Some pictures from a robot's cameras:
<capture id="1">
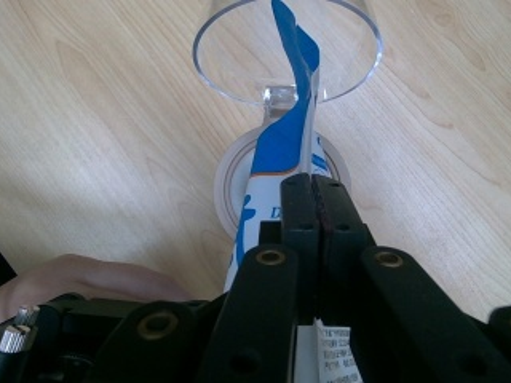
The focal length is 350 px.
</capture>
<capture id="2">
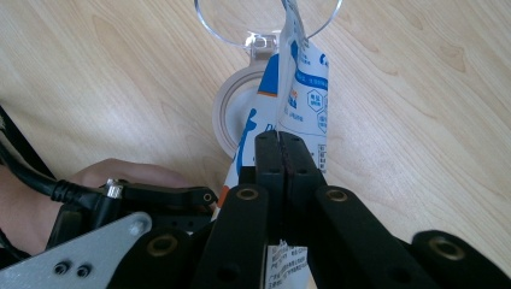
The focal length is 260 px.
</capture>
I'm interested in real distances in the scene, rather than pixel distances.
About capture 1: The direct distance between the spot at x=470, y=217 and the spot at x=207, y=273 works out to twenty-three centimetres.
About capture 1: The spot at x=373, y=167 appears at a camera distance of twenty-nine centimetres.
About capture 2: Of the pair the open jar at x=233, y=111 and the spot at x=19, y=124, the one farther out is the spot at x=19, y=124.
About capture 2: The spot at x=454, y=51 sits twenty-nine centimetres from the camera.
